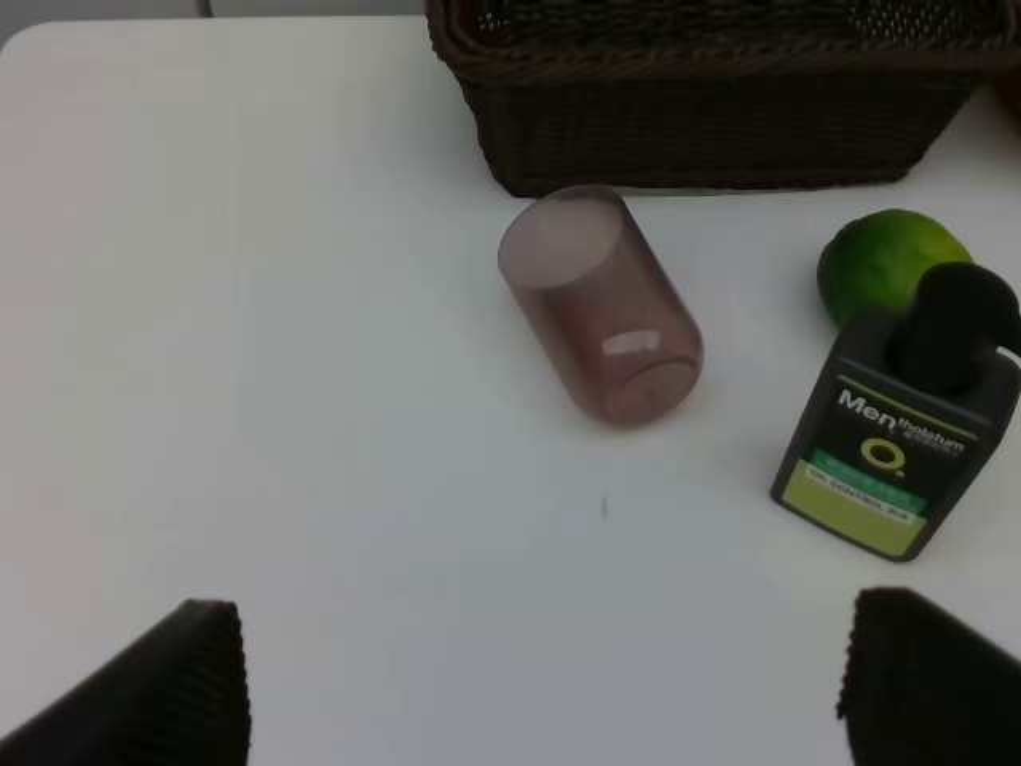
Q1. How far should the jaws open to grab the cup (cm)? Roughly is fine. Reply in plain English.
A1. My estimate is 6 cm.

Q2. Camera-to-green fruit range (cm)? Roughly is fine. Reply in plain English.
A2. 44 cm or so.

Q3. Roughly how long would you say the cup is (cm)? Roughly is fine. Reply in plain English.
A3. close to 11 cm

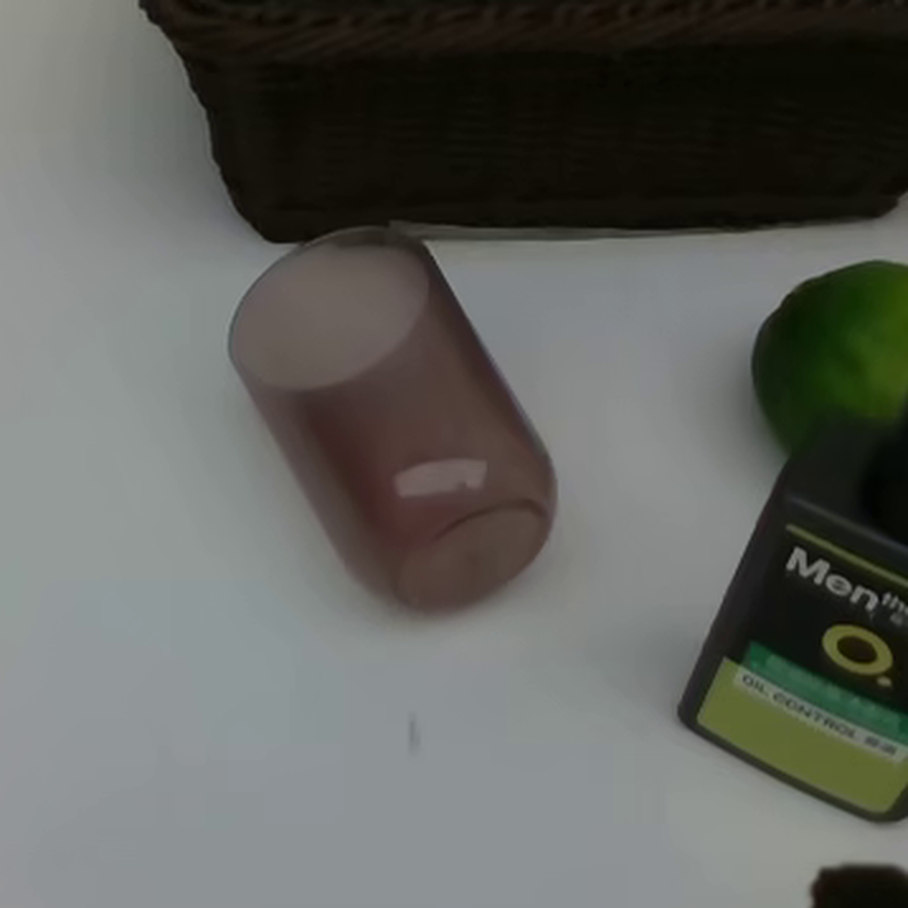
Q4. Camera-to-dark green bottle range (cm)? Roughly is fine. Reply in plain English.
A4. 34 cm or so.

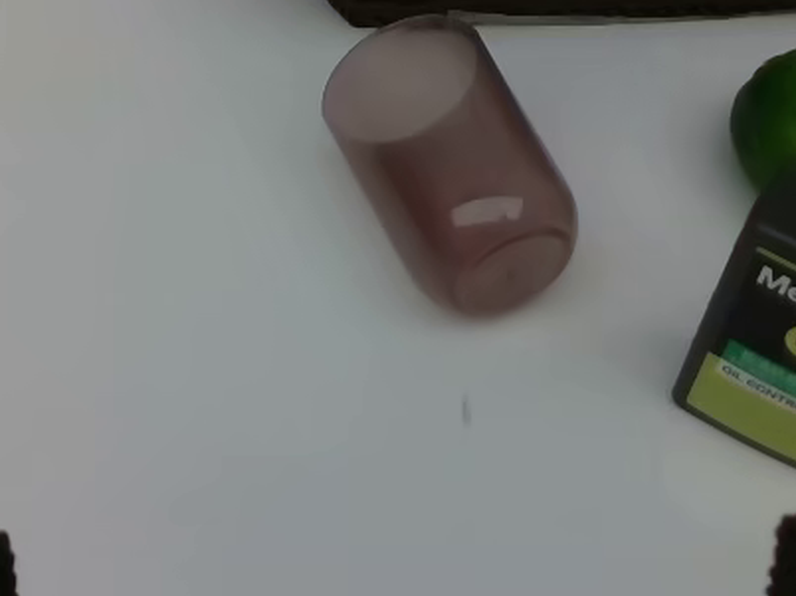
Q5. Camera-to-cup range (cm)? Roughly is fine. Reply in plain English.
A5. 41 cm or so.

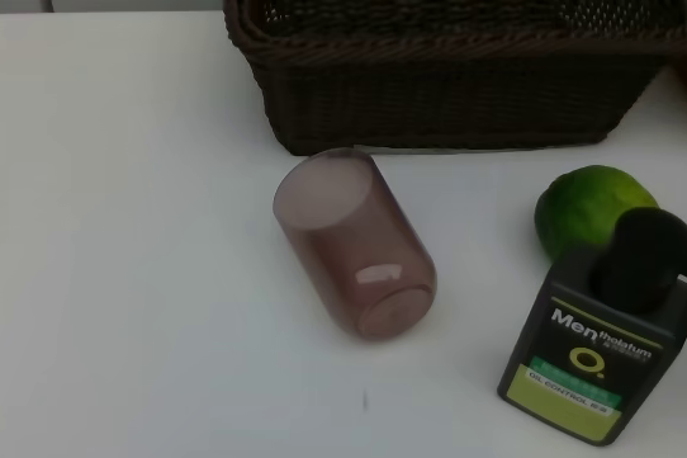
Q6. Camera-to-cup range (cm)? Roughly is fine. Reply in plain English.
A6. 41 cm or so.

